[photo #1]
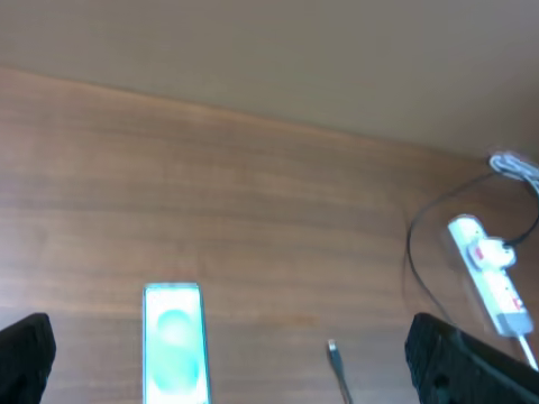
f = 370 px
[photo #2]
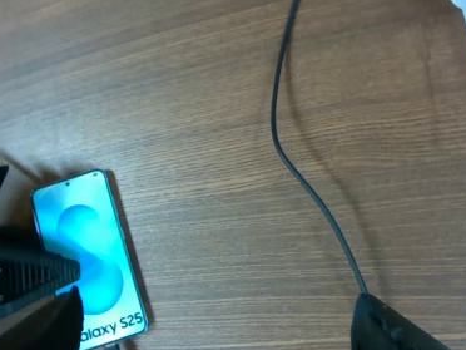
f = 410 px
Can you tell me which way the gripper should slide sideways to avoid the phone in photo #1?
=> right
